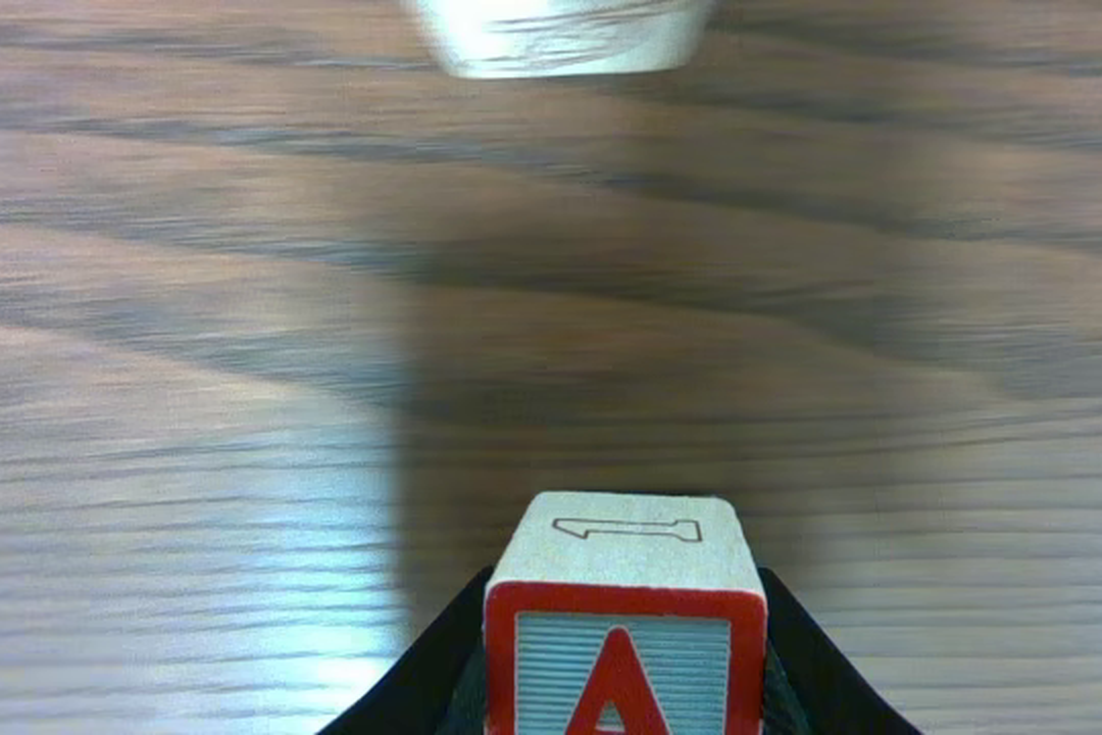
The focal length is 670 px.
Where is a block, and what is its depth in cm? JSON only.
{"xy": [623, 591], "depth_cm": 7.0}
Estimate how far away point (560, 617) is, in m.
0.07
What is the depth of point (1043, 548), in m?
0.10
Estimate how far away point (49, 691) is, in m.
0.10
